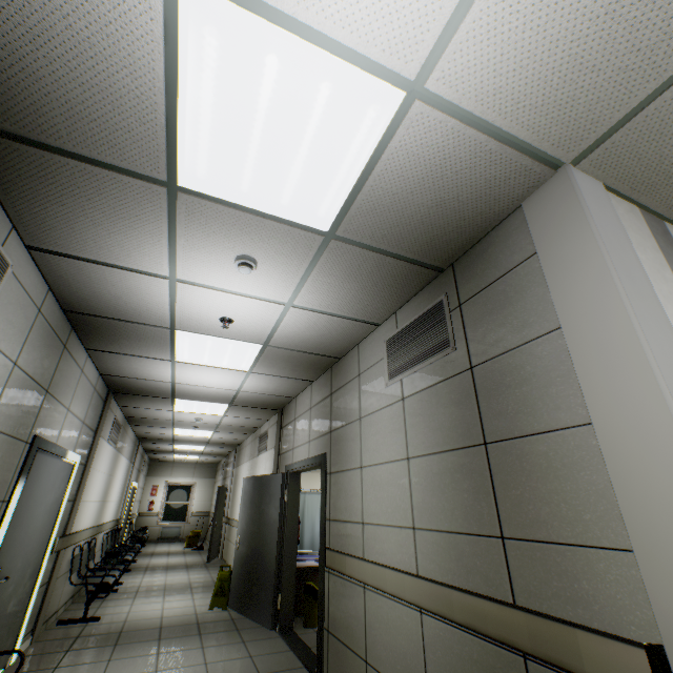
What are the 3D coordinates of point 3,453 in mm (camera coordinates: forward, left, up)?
(2746, 2716, -957)

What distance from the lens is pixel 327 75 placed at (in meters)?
1.46

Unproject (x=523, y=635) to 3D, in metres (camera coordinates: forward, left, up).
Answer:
(1.57, -0.87, -1.40)

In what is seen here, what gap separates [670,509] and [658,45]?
5.89 feet

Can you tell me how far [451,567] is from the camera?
2092 millimetres

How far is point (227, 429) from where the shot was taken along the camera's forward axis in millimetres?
8688

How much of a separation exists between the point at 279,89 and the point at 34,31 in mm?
958

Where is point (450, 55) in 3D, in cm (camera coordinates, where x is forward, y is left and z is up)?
(139, -47, 116)

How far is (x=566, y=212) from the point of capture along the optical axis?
1780 mm

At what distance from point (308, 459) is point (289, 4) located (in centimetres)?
459

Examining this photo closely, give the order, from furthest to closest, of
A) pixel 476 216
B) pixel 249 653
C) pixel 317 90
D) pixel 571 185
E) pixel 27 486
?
pixel 249 653 > pixel 27 486 > pixel 476 216 > pixel 571 185 > pixel 317 90

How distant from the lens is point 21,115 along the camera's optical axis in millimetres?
1618

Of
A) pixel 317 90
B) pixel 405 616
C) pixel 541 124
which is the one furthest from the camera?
pixel 405 616

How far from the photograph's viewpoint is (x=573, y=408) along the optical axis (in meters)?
1.59

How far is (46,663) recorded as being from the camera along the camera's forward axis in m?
3.75

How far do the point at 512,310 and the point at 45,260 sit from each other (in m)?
3.38

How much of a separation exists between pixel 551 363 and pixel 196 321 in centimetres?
310

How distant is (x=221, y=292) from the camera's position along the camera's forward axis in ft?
9.80

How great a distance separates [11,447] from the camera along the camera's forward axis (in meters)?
2.84

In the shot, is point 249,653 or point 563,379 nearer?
point 563,379

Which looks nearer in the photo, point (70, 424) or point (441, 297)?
point (441, 297)

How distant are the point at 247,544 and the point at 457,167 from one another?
249 inches

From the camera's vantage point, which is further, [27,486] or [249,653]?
[249,653]
